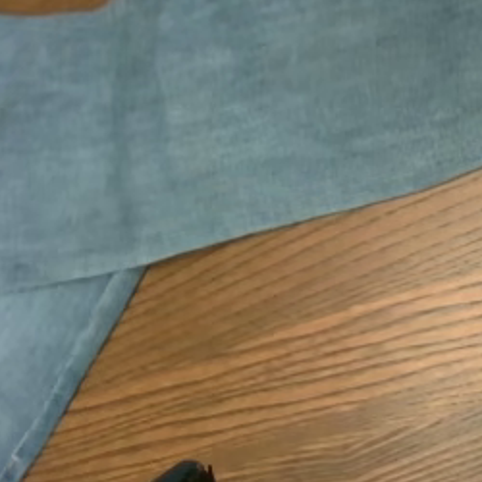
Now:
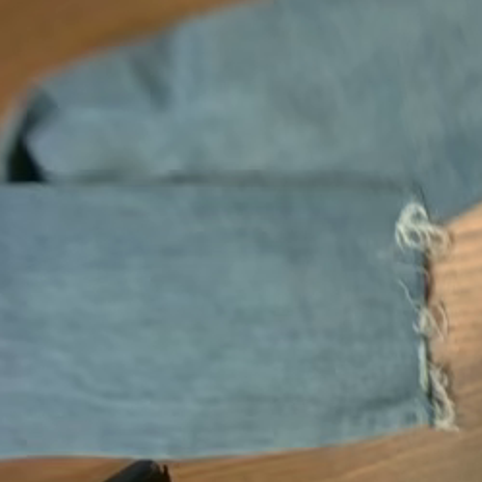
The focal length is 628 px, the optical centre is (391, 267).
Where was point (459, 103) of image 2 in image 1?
out of view
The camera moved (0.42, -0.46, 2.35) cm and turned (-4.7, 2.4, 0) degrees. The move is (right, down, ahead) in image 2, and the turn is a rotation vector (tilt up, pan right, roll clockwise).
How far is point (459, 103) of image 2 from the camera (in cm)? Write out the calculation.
In image 1: out of view, so can't triangulate
Depth ≈ 31.8 cm
